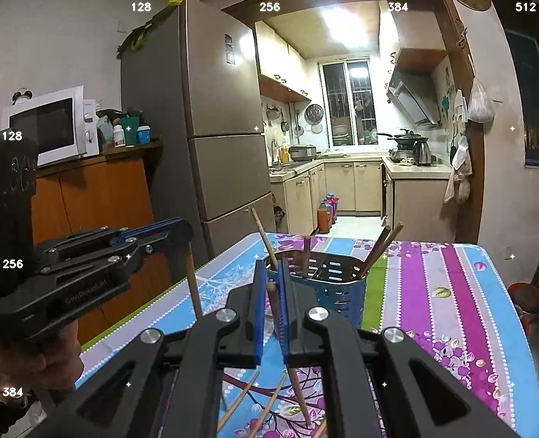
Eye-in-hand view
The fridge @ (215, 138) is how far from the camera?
The fridge @ (215, 138) sits 39.7 inches from the camera.
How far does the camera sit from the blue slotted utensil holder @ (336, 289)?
The depth at the blue slotted utensil holder @ (336, 289) is 11.4 inches.
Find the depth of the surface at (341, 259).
The surface at (341, 259) sits 13.6 inches from the camera.
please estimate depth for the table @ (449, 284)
The distance from the camera to the table @ (449, 284) is 16.2 inches.
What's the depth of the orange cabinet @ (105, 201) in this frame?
The orange cabinet @ (105, 201) lies at roughly 31.3 inches from the camera.
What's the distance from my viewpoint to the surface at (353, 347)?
The camera sees the surface at (353, 347) at a depth of 2.5 inches.
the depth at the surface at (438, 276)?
The surface at (438, 276) has a depth from the camera of 17.6 inches.
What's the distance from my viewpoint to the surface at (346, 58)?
The range from the camera to the surface at (346, 58) is 113.2 inches.
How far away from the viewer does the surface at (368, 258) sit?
The surface at (368, 258) sits 10.5 inches from the camera.
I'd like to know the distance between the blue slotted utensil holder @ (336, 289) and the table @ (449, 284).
The blue slotted utensil holder @ (336, 289) and the table @ (449, 284) sit about 13.2 inches from each other.
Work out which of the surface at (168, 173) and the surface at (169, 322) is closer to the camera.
Looking at the surface at (168, 173) and the surface at (169, 322), what sits nearer the lens is the surface at (169, 322).
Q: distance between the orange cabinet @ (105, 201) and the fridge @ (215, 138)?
The real-world distance between the orange cabinet @ (105, 201) and the fridge @ (215, 138) is approximately 21.5 inches.
